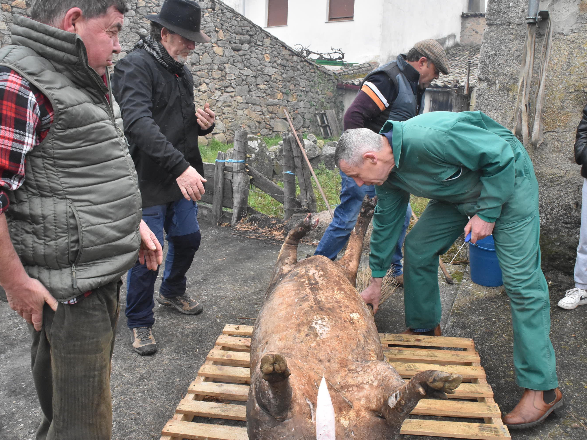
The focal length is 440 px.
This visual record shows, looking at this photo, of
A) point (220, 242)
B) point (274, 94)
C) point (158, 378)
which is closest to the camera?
point (158, 378)

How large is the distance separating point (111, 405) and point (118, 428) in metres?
0.87

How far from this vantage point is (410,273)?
327cm

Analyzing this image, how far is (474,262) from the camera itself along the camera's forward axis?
4.42m

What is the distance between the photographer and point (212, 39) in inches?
514

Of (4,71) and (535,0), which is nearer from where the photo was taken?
(4,71)

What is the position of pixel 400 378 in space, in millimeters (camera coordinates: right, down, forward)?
(444, 657, 1796)

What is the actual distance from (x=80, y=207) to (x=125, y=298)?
298 centimetres

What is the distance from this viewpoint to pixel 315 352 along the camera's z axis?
6.75 ft

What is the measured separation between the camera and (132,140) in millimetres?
3088

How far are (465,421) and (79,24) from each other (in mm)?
2986

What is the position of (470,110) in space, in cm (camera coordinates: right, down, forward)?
(243, -151, 595)

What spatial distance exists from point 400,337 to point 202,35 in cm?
277

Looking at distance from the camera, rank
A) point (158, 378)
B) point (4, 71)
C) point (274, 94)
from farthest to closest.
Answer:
point (274, 94), point (158, 378), point (4, 71)

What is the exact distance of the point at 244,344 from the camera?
323 centimetres

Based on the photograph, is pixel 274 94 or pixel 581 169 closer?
pixel 581 169

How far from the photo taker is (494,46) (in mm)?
4669

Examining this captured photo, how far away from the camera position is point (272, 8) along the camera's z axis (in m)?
20.1

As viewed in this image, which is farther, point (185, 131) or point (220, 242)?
point (220, 242)

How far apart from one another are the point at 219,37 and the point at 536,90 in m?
11.0

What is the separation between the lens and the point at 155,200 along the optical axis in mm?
3304

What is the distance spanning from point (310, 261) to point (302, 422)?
126cm

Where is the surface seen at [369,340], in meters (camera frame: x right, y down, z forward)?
(0.40, 0.63, 2.27)
